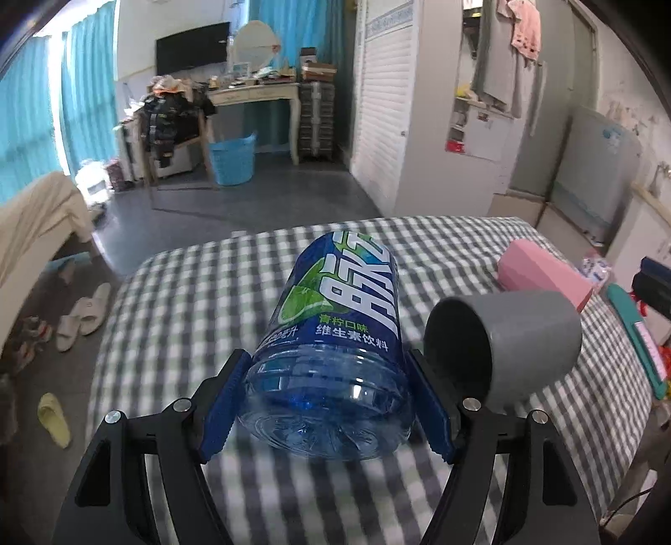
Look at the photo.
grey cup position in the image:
[524, 336]
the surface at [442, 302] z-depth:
13.4 centimetres
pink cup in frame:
Yes
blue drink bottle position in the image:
[336, 319]
